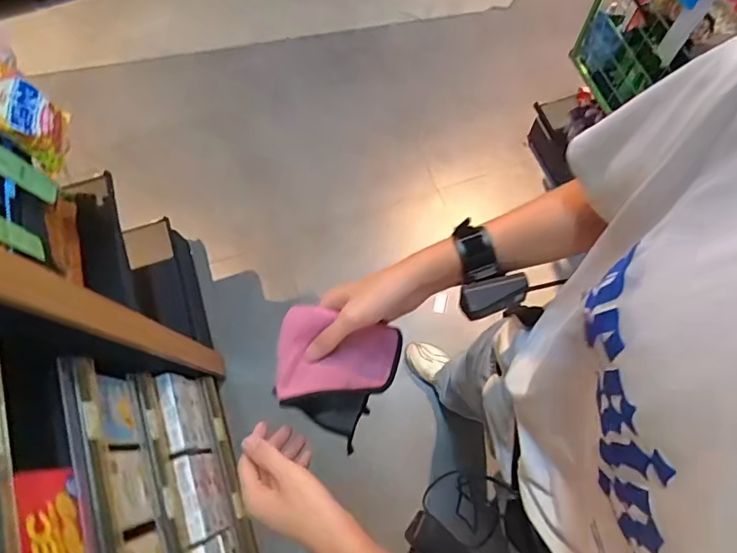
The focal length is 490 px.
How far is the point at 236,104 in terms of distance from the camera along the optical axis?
179.9 cm

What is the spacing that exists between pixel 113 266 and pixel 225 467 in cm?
62.5

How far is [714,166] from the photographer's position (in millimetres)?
256

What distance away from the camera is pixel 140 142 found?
1.78 meters

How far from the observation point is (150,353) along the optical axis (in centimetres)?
113.4

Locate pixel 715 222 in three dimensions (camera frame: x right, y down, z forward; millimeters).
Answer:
(181, -28, 248)

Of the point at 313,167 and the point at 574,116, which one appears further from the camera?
the point at 313,167

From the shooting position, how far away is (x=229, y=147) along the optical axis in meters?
1.84

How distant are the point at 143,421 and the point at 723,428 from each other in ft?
3.87

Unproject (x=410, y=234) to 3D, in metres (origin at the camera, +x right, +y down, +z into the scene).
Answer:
(0.186, -0.184, 2.131)

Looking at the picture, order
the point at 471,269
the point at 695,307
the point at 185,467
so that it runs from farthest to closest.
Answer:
the point at 185,467
the point at 471,269
the point at 695,307

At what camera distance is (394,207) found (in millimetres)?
2061

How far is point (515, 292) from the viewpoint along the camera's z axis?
0.49 m

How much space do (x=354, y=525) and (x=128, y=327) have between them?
78.9 cm

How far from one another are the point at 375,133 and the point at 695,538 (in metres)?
1.98

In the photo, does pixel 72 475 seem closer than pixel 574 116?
Yes

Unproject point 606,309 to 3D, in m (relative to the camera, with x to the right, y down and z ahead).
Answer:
(0.167, 0.023, 0.336)

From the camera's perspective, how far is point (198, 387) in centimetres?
142.3

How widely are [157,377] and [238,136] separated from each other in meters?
0.95

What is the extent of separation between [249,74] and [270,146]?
255 mm

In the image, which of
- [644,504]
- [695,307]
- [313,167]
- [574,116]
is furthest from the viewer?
[313,167]

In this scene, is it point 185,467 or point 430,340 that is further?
point 430,340

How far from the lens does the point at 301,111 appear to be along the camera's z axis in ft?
6.32
